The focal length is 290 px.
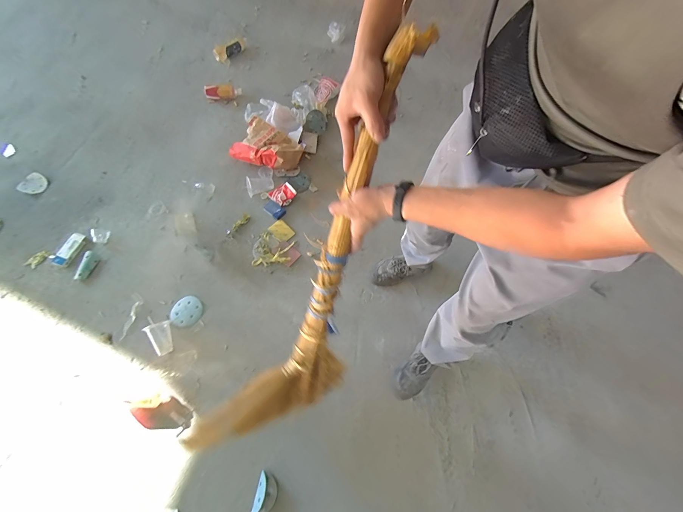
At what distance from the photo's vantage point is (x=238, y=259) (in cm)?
117.7

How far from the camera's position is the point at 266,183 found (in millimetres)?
1334

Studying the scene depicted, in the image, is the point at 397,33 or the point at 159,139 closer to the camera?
the point at 397,33

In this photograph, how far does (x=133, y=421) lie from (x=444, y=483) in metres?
1.03

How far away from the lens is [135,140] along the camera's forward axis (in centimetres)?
137.8

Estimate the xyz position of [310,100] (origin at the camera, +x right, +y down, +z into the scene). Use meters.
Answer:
(-0.157, -0.792, 1.468)

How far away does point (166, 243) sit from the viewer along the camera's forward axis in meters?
1.16

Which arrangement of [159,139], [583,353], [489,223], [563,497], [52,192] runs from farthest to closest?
[159,139] > [52,192] > [583,353] > [563,497] > [489,223]

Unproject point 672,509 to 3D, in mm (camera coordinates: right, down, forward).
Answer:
(1036, 792, 900)

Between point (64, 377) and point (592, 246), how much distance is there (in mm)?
1419

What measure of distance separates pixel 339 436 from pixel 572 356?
2.915ft

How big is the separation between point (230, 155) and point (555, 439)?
1661mm

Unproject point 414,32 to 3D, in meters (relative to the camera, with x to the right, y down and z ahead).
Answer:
(0.093, -0.285, 0.366)

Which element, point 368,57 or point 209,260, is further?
point 209,260

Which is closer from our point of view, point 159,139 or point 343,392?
point 343,392

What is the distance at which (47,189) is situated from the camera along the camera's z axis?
1218mm

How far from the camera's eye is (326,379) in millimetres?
755

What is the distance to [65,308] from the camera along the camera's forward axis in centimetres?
105.8

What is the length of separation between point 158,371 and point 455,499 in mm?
1057

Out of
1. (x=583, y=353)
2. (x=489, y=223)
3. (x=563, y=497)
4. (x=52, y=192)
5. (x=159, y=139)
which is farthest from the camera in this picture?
(x=159, y=139)

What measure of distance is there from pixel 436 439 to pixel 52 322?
1406 mm

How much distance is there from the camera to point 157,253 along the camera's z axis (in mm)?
1143

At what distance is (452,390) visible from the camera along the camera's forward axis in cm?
100.8
